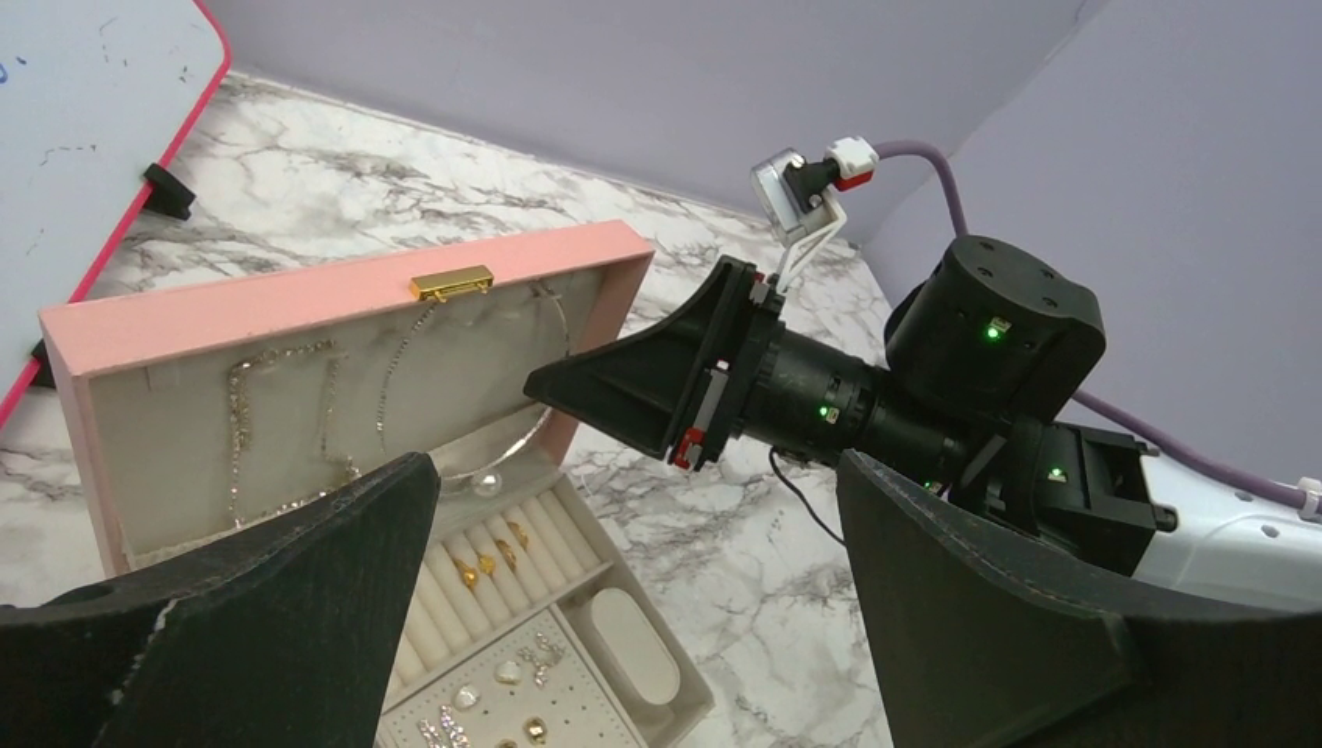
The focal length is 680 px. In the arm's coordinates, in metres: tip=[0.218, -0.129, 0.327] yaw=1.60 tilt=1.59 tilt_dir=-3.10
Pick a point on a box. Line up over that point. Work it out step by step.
Box: at (254, 385)
Spot straight below the gripper: below the picture
Gap right in the picture ≈ -0.092 m
Gap up in the picture ≈ 0.074 m
Picture right, in the arm's axes = (cos(yaw), sin(yaw)) = (cos(1.60), sin(1.60)) = (-0.029, 1.000)
Picture up, in the arm's axes = (-sin(yaw), cos(yaw)) = (-1.000, -0.029)
Move = gap right · picture right + gap up · picture up = -0.092 · (-0.029, 1.000) + 0.074 · (-1.000, -0.029) = (-0.071, -0.094) m
Target = tip + move = (0.218, -0.129) + (-0.071, -0.094) = (0.147, -0.223) m
Length of the move = √((-0.071)² + (-0.094)²) = 0.118 m
Lined up already (within 0.02 m)? 0.118 ≥ 0.02, so no
